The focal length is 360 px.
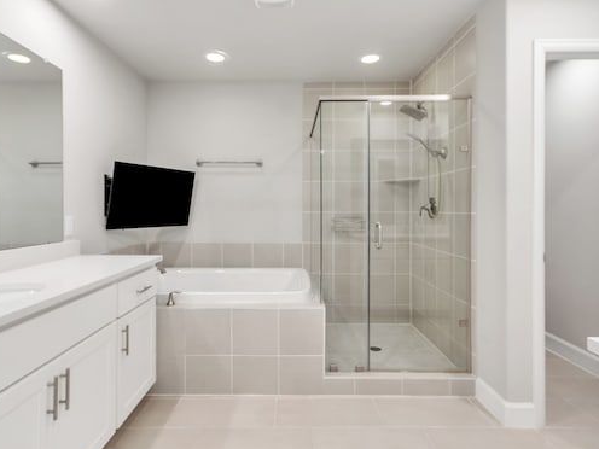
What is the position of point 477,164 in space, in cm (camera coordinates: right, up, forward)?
(110, 37, 225)

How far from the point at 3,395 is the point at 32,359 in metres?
0.13

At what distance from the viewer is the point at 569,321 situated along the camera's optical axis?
2.89 meters

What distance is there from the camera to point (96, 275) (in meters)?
1.55

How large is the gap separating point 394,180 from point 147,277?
66.4 inches

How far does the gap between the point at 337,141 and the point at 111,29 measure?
1.74 m

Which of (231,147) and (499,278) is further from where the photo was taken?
(231,147)

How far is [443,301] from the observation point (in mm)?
2617

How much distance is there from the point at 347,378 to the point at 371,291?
59cm

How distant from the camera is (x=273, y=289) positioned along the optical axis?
3365mm

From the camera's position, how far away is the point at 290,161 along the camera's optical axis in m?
3.53

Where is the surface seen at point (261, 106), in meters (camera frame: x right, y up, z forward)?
(-0.37, 1.15, 3.49)

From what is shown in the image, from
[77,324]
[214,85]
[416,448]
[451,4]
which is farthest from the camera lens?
[214,85]

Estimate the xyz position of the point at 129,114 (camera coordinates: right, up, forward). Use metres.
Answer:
(-1.47, 0.96, 3.08)

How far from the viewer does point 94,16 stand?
2.24 m

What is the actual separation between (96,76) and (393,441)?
2960mm

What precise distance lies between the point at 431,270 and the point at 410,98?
1.22 metres

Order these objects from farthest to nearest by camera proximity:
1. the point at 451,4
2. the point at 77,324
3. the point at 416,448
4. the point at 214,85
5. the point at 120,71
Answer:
the point at 214,85 → the point at 120,71 → the point at 451,4 → the point at 416,448 → the point at 77,324

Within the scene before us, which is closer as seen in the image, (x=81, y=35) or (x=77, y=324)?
(x=77, y=324)

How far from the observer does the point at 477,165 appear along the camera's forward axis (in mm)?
2249

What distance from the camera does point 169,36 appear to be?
2.54 meters

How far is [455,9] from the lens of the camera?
7.35ft
